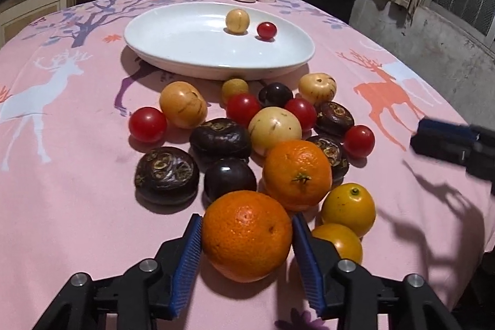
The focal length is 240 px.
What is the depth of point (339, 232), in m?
0.115
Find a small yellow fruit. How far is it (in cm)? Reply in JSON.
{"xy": [238, 20], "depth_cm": 31.7}
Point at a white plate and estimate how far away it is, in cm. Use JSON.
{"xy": [184, 39], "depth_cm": 30.3}
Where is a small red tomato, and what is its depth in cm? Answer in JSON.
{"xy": [147, 123], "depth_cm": 16.5}
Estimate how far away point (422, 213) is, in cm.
17.2
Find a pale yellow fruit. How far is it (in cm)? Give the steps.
Location: (272, 125)
Opposite edges: (250, 138), (296, 117)
Span in the image = √((296 - 250)² + (138 - 117)²) = 51 px
Physical span ≈ 3.8 cm
Distance from the camera = focal length · physical span / span in the image = 240 · 3.8 / 51 = 17.9 cm
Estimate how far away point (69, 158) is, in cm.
15.3
